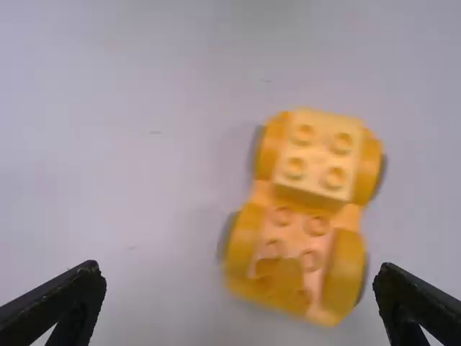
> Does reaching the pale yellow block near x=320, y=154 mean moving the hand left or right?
Right.
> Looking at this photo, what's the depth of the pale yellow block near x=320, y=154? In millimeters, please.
121 millimetres.
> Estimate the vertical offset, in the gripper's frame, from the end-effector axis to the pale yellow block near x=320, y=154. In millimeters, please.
28 millimetres up.
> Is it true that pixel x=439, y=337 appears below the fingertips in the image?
Yes.
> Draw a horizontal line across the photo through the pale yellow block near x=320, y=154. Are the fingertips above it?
No.
